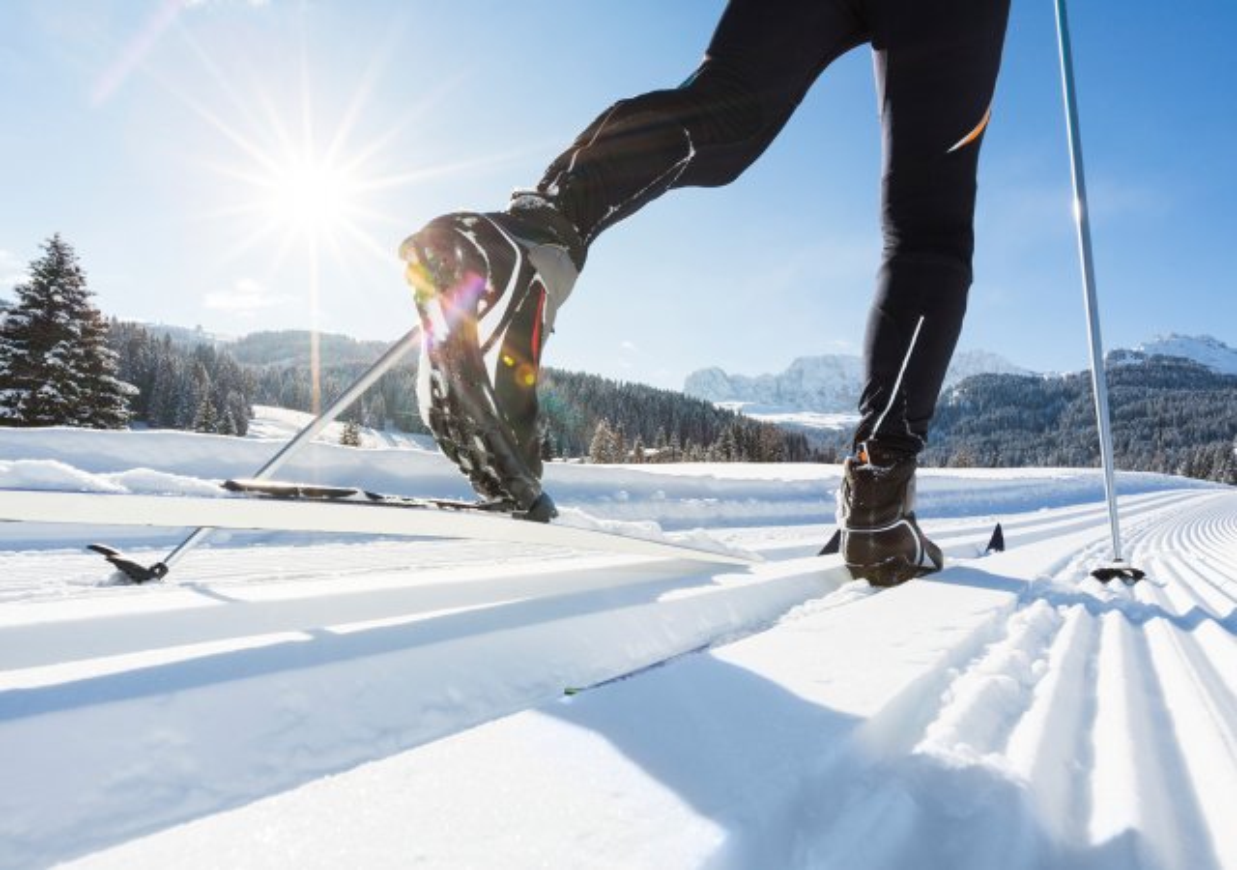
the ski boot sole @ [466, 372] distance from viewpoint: 69.4 centimeters.
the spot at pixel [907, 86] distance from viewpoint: 89.8 centimeters.
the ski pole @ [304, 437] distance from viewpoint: 94.0 centimeters.
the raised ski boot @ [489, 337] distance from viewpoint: 70.5 centimeters.
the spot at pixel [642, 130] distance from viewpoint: 77.8 centimeters.
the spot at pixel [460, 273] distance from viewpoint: 69.7 centimeters.
